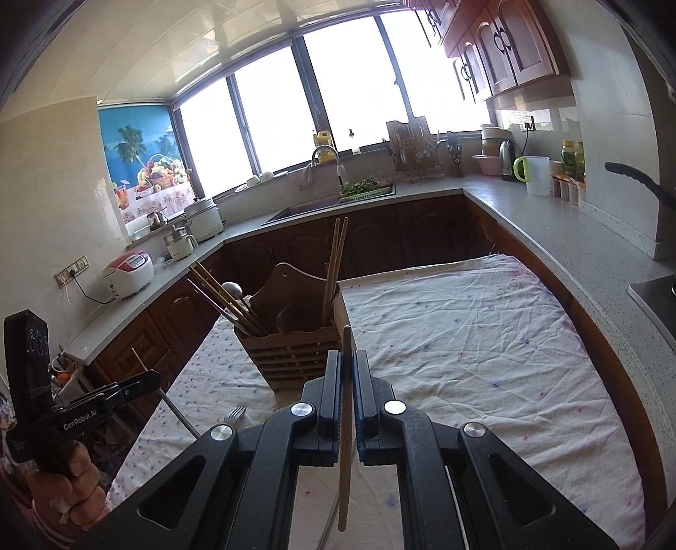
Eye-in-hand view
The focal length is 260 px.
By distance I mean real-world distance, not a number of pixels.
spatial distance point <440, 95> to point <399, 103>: 32.3cm
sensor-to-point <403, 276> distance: 59.6cm
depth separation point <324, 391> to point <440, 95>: 132.7cm
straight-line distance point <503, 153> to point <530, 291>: 105.6cm
